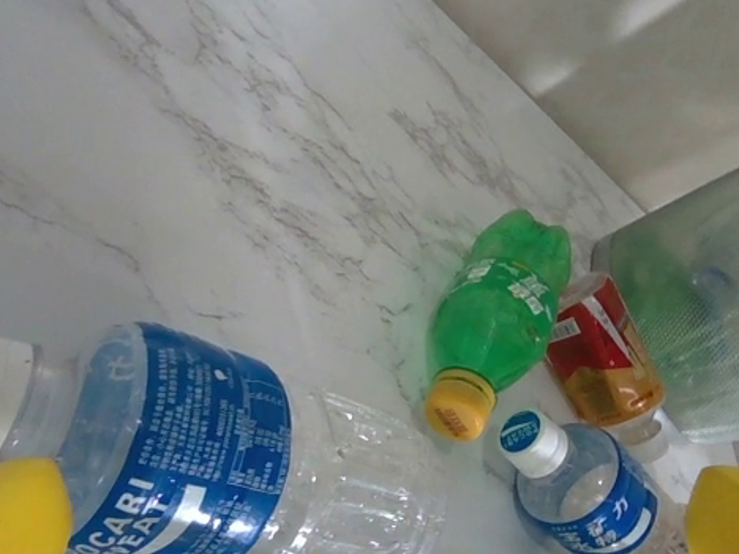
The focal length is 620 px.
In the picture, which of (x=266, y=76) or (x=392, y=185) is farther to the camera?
(x=392, y=185)

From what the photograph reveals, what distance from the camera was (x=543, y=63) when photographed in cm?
59.2

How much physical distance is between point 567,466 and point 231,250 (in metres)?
0.201

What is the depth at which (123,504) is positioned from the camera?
14.2 centimetres

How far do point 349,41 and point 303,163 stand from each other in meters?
0.123

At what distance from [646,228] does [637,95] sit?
15.4 cm

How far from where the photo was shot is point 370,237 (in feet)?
1.114

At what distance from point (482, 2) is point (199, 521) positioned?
0.507 meters

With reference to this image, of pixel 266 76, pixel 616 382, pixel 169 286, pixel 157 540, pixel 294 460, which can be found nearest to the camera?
pixel 157 540

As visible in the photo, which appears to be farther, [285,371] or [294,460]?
[285,371]

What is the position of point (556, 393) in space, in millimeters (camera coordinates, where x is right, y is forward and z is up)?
(130, 425, -81)

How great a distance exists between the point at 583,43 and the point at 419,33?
0.602ft

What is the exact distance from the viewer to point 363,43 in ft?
1.359

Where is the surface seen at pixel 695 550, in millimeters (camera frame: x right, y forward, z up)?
(50, 92, -42)

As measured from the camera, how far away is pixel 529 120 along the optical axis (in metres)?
0.586

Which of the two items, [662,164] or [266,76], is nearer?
[266,76]

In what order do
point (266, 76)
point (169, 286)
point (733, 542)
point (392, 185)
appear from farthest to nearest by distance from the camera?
point (392, 185), point (266, 76), point (169, 286), point (733, 542)

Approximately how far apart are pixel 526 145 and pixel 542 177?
32 mm

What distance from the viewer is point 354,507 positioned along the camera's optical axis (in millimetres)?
185

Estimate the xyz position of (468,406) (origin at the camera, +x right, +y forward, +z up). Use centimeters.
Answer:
(4.5, 28.0, -5.9)

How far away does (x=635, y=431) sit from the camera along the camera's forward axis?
1.389 feet

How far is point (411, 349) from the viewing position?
0.330 m

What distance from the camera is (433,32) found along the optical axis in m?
0.500
